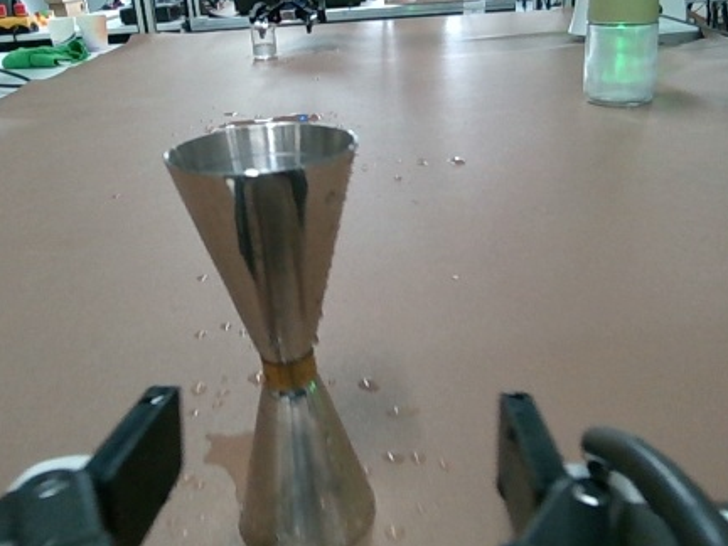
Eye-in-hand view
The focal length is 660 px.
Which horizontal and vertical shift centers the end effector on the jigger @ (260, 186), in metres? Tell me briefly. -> Correction is 0.016 meters to the left and 0.063 meters up.
